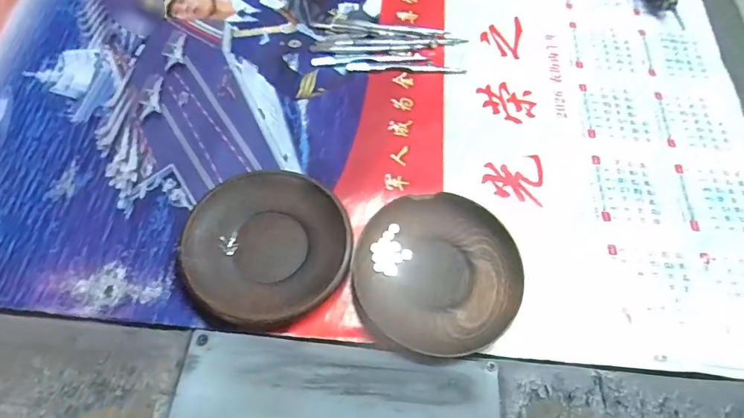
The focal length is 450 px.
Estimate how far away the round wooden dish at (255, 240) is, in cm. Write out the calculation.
Edge pixels: (178, 249), (352, 249)
Physical size ≈ 12.2 cm
Size in pixels = 352 - 178 = 174 px
Distance from the camera = focal length · physical size / size in pixels = 450 · 12.2 / 174 = 31.6 cm
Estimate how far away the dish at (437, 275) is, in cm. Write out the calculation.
Edge pixels: (351, 275), (524, 275)
Physical size ≈ 12.3 cm
Size in pixels = 524 - 351 = 173 px
Distance from the camera = focal length · physical size / size in pixels = 450 · 12.3 / 173 = 32.0 cm
